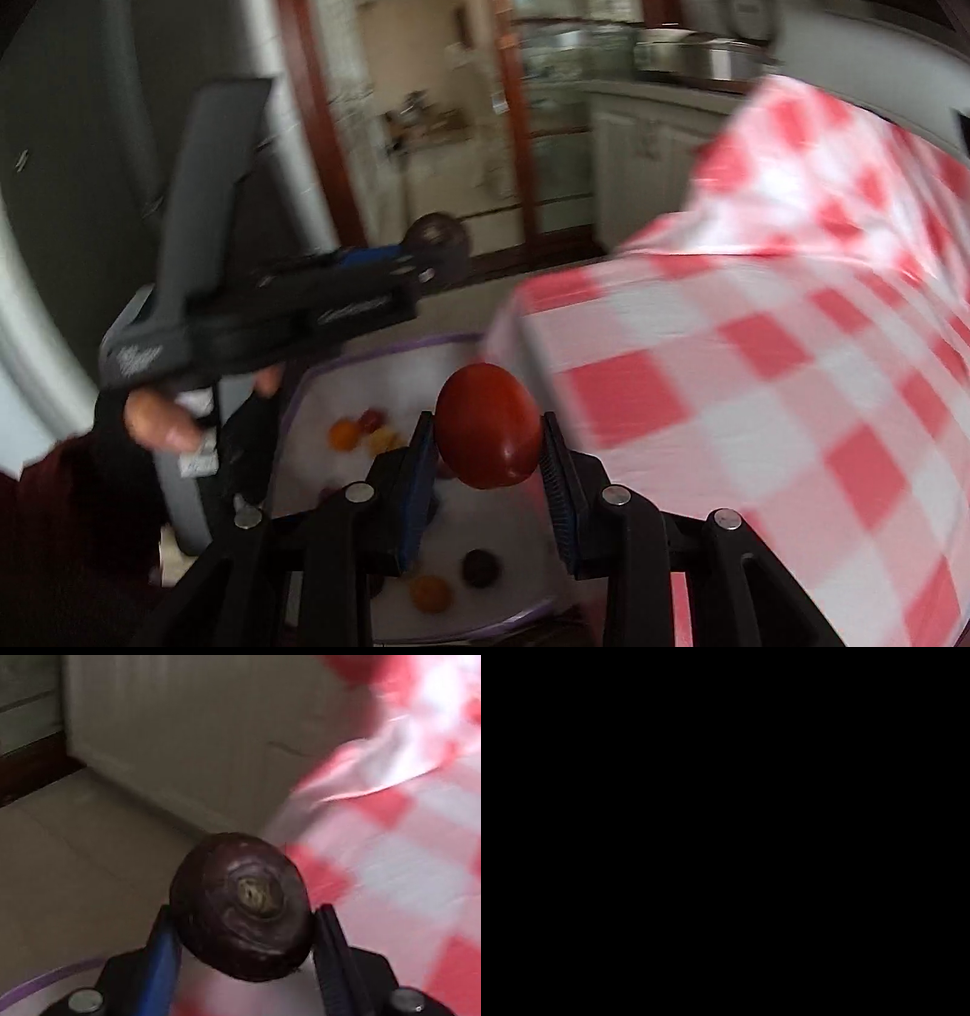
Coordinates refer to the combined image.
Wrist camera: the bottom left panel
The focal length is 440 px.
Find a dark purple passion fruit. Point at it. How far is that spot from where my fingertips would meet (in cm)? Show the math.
Where the fingertips would meet: pixel (248, 926), depth ≈ 13.1 cm
Dark purple passion fruit: pixel (242, 908), depth ≈ 10.7 cm
Forward = object depth - fingertip depth = 10.7 - 13.1 = -2.4 cm
Right of the fingertips ≈ -0.2 cm
Down from the fingertips ≈ -1.1 cm
Distance = √(forward² + right² + down²) = √((-2.4)² + (-0.2)² + (-1.1)²) = 2.6 cm
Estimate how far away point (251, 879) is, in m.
0.112
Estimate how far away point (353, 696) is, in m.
0.318
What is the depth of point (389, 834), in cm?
26.4
